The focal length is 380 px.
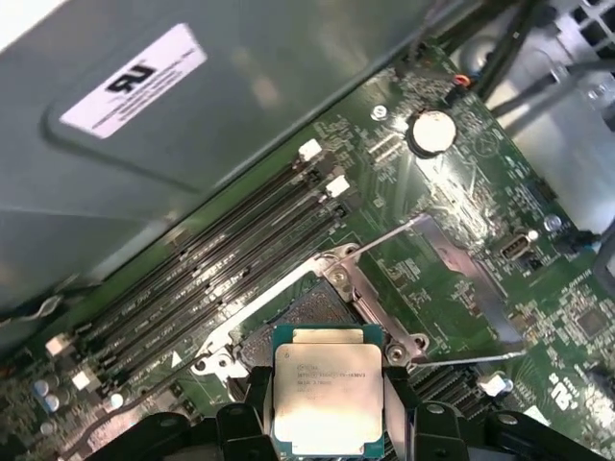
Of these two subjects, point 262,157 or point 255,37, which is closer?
point 255,37

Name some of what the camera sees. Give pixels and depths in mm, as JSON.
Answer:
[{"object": "cpu cover", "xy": [471, 268], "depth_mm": 187}, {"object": "silvery square cpu", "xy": [327, 399], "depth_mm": 150}]

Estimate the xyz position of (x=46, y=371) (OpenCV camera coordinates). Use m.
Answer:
(-0.132, 0.070, 0.192)

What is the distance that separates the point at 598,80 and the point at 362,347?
0.183 m

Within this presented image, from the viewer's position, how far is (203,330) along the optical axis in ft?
0.621

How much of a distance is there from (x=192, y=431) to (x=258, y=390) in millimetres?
29

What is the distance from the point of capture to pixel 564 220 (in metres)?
0.186

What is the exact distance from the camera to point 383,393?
0.487 ft

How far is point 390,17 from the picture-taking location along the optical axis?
0.462 feet

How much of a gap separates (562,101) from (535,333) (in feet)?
0.401

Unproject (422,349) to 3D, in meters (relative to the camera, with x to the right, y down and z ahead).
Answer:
(0.058, 0.056, 0.187)

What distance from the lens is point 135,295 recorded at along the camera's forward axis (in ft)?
0.619

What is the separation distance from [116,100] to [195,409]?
0.162 m

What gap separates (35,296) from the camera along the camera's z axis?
0.159 meters

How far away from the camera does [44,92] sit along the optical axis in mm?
64

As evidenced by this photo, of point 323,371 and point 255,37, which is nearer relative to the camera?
point 255,37

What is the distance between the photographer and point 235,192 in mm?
188

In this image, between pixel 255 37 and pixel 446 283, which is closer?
pixel 255 37
